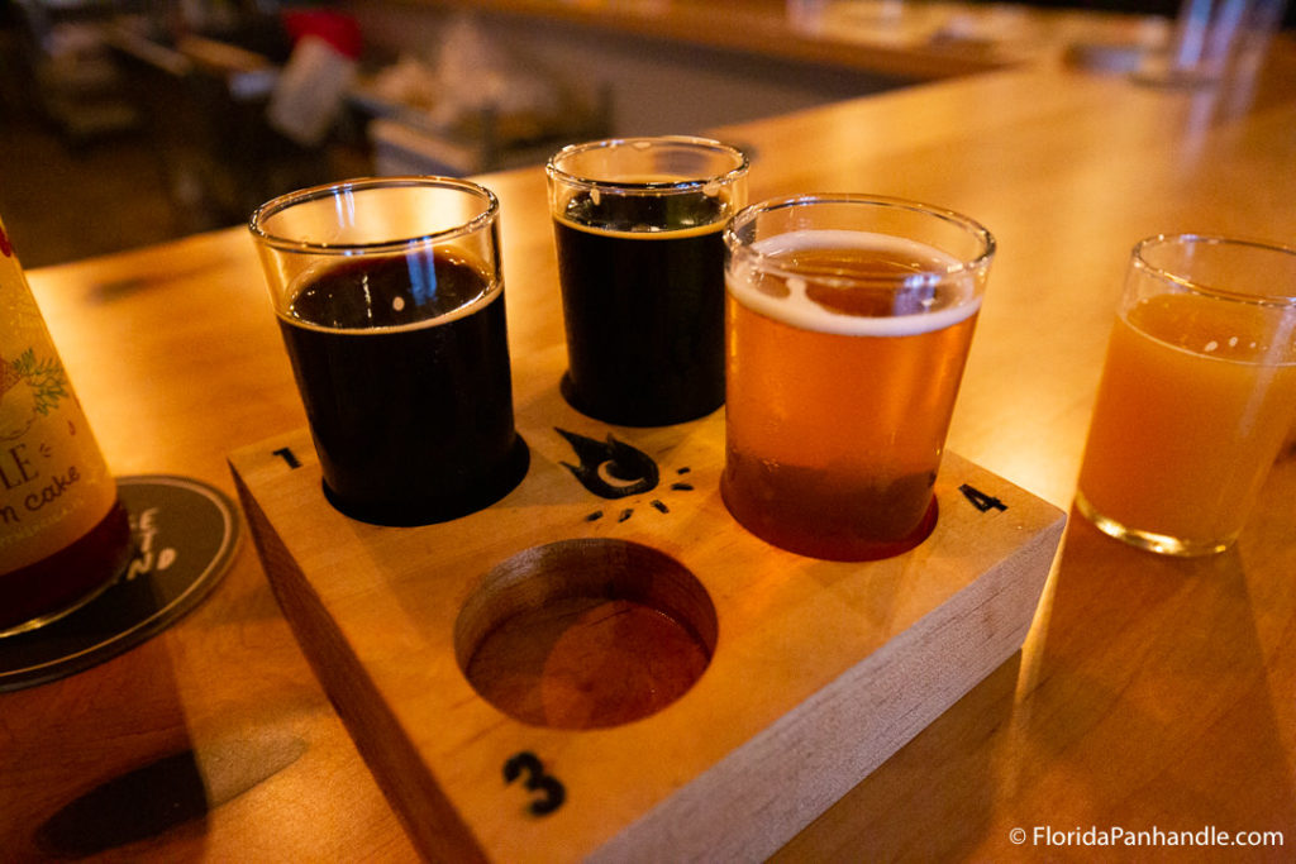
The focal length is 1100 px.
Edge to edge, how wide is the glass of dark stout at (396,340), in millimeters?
52 millimeters

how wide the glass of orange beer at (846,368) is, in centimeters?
5.4 centimeters

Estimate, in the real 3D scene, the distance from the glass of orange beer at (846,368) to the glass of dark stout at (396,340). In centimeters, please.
10.2 centimeters

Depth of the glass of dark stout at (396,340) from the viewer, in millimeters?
254 millimeters

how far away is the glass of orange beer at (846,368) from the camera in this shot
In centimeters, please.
23.8 centimeters

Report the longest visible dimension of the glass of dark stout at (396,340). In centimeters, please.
8.5 centimeters

